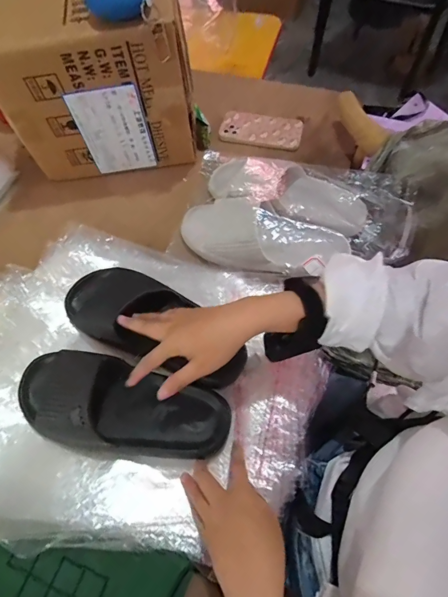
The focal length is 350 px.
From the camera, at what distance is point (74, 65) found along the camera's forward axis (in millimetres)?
486

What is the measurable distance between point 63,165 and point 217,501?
584mm

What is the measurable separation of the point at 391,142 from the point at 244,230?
0.28 metres

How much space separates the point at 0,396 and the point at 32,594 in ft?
0.73

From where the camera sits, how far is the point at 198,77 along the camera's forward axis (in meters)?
0.77

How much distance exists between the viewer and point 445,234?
0.61 m

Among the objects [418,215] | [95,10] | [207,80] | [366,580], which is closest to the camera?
[366,580]

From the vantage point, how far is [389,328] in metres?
0.37

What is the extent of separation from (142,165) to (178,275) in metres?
0.25

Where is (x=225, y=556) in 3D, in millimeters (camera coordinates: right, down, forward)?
(1, 231, 316)

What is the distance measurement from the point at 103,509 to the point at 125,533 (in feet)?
0.12

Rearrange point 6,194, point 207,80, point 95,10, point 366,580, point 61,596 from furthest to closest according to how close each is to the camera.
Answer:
point 207,80
point 6,194
point 95,10
point 61,596
point 366,580

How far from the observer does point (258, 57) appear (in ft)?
2.85

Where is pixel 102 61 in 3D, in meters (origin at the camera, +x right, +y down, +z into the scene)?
(-0.168, -0.327, 0.486)

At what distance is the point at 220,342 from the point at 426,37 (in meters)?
1.67

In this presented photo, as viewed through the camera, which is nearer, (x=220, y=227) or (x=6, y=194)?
(x=220, y=227)

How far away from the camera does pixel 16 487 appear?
1.344 ft

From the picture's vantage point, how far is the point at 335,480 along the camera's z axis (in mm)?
393

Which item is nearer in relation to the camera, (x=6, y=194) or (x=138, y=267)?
(x=138, y=267)

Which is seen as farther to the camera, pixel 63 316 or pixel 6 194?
pixel 6 194

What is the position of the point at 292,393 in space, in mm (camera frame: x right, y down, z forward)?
(90, 125, 464)

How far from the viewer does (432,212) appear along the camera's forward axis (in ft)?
1.94

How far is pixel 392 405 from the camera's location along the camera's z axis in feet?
1.52
